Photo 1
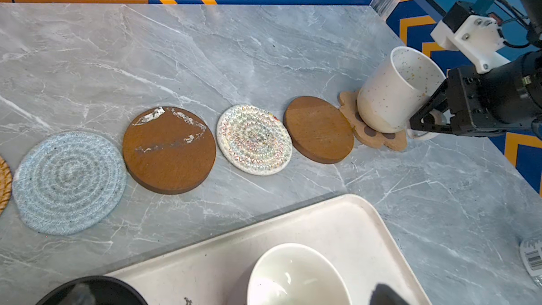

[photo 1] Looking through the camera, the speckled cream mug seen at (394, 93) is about 41.5 cm away.
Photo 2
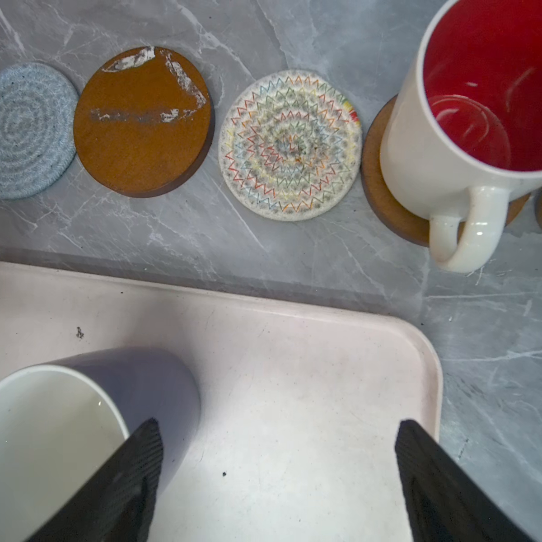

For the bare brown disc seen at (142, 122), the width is 10.8 cm.
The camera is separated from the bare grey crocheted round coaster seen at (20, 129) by 24.6 cm.
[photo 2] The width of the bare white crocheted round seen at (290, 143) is 10.6 cm.
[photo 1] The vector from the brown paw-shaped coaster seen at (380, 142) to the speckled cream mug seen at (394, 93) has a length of 8.9 cm.
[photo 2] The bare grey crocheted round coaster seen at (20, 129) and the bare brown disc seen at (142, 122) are 10.8 cm apart.
